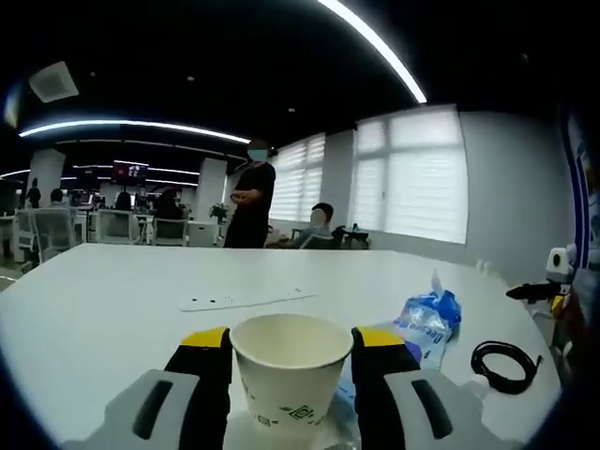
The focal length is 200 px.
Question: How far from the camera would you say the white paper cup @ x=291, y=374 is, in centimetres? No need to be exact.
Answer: 7 centimetres.

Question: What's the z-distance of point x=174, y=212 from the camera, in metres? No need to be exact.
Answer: 2.62 metres.

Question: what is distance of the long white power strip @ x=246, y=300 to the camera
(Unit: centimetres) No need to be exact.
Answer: 36 centimetres.

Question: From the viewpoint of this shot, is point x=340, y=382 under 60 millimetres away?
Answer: No.

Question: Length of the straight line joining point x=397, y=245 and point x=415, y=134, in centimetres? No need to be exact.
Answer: 152 centimetres.

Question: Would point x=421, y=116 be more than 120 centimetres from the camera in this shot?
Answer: Yes.

